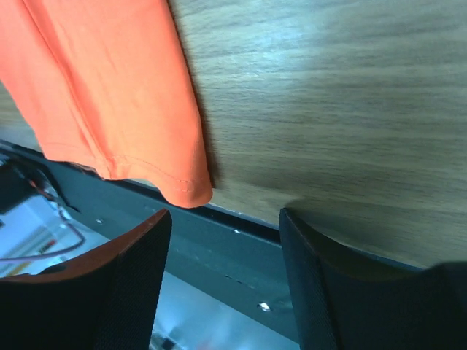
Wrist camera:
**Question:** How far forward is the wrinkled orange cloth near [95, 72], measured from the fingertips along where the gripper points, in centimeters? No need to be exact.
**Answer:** 7 centimeters

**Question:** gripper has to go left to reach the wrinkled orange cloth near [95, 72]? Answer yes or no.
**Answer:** yes

